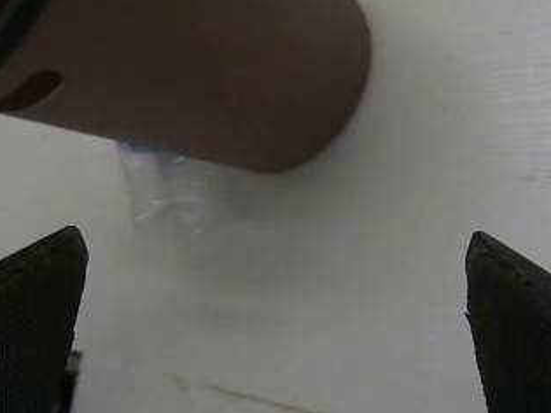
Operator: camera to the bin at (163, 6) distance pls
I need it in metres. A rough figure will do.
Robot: 0.33m
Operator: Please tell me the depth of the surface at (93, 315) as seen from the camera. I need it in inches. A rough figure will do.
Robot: 25in
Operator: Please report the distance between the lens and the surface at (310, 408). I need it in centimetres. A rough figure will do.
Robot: 46cm
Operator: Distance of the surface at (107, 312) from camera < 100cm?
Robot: yes
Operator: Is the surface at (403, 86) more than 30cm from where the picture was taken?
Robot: yes
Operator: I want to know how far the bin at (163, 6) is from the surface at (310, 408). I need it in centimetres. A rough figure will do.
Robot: 27cm
